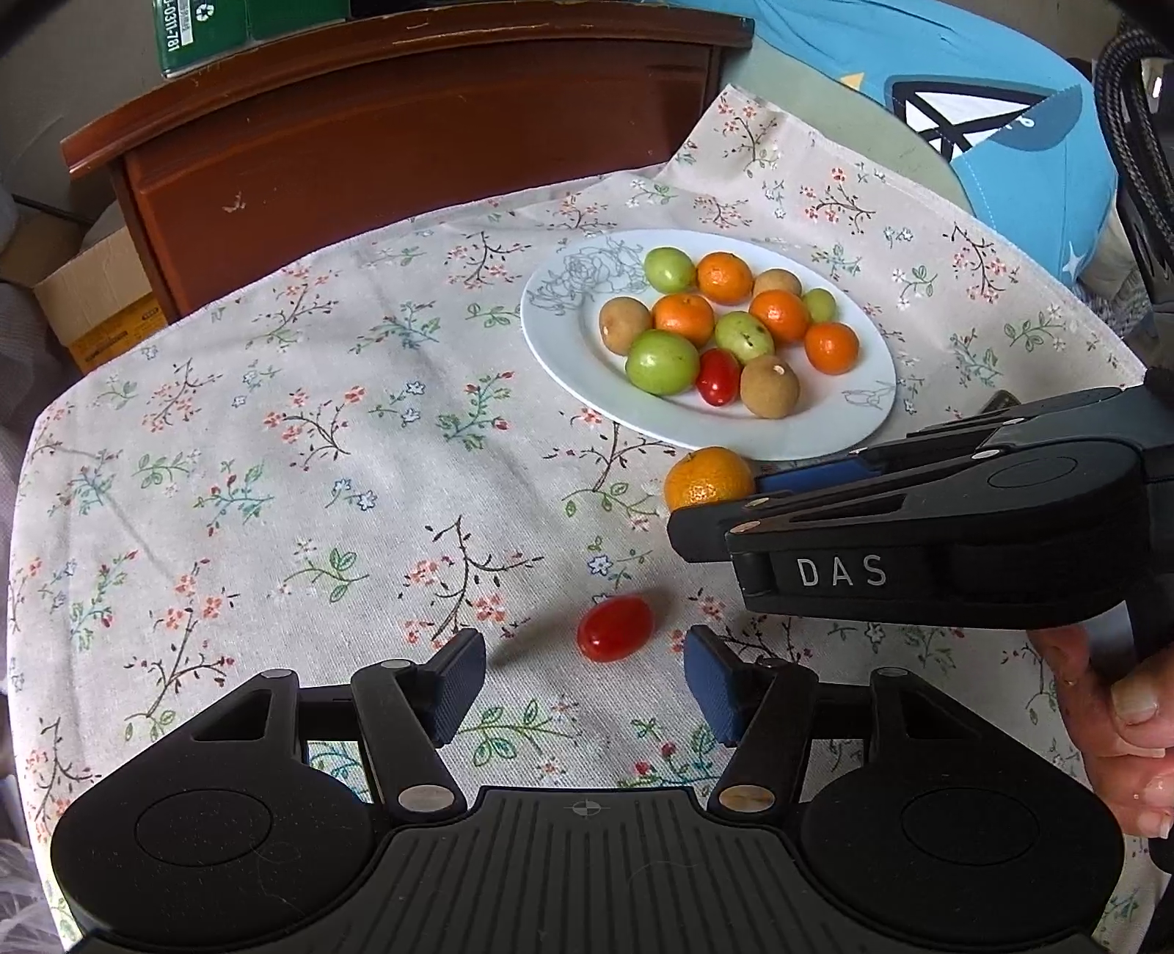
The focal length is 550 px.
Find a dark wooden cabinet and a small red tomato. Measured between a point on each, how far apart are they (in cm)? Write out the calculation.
Dark wooden cabinet: at (412, 147), depth ≈ 28.8 cm
Small red tomato: at (614, 627), depth ≈ 17.0 cm
Offset in the image plane ≈ 29.9 cm
Depth offset = 28.8 - 17.0 = 11.8 cm
Distance = √(offset in the image plane² + depth offset²) = √(29.9² + 11.8²) = 32.1 cm
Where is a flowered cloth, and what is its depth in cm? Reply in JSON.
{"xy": [293, 456], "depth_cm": 22.2}
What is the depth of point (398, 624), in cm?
18.0
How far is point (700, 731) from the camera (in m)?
0.162
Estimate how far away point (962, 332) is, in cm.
28.3
